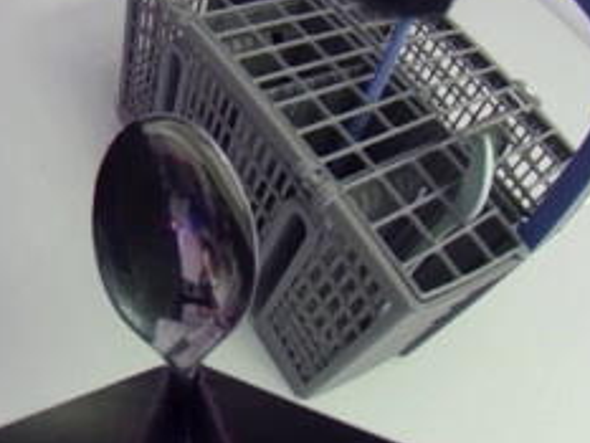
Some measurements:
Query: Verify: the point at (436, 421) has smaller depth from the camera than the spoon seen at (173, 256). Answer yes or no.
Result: no
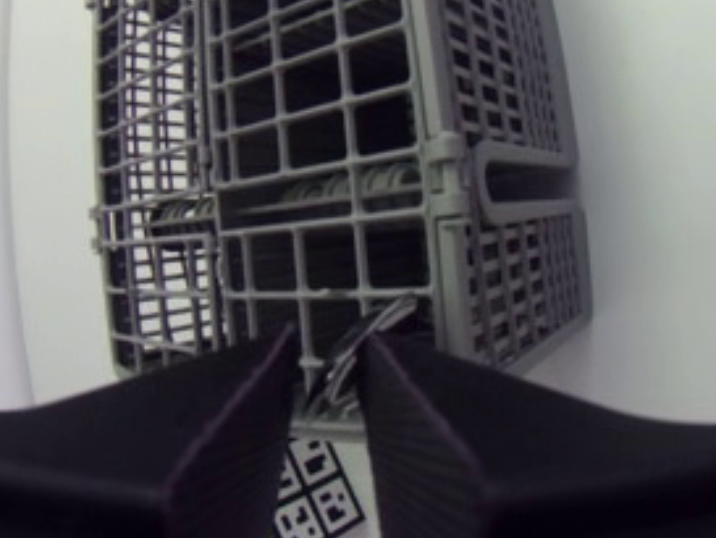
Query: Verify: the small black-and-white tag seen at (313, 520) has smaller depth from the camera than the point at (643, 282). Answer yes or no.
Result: no
